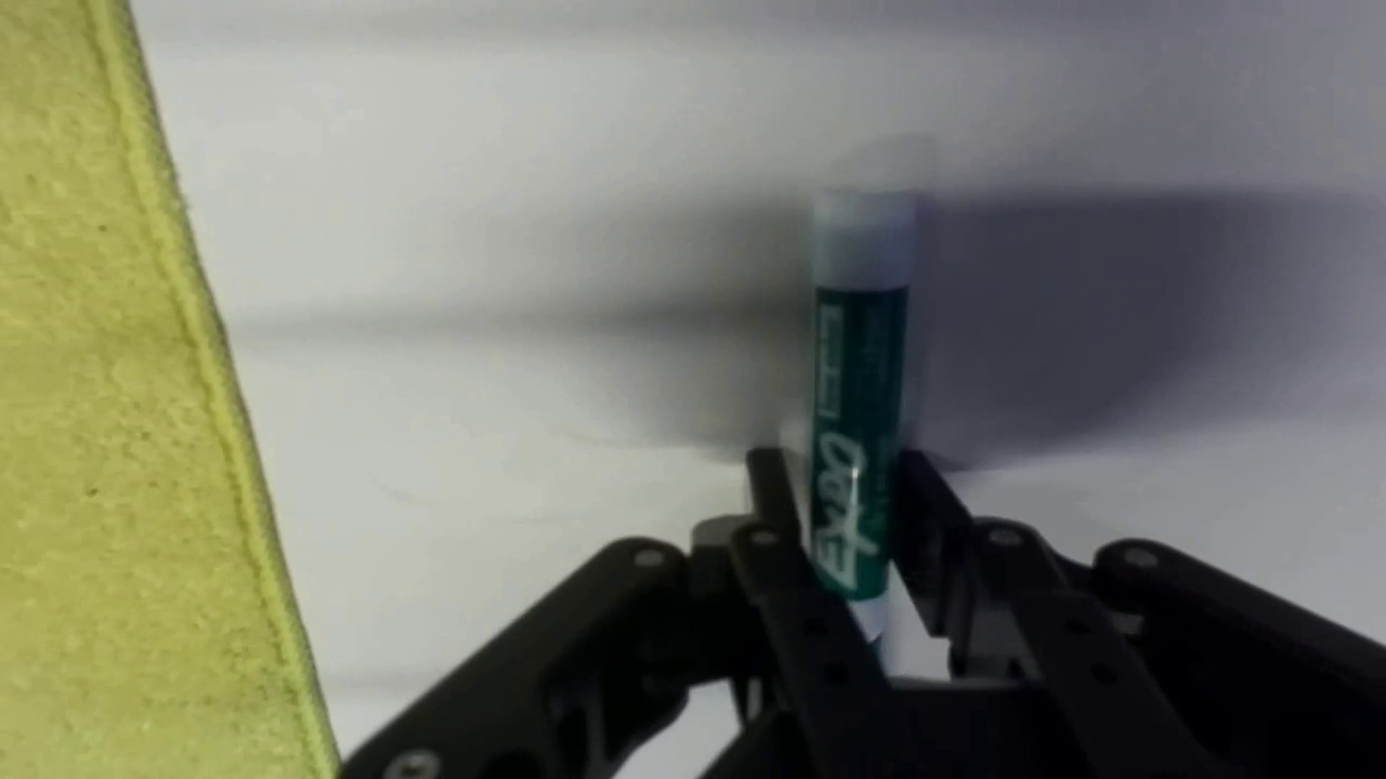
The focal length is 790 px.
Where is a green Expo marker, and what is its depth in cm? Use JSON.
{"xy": [861, 368], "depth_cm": 15.4}
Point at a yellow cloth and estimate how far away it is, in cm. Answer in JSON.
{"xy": [118, 434], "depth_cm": 17.5}
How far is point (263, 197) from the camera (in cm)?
15.7
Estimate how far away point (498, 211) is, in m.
0.157
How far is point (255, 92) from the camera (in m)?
0.150
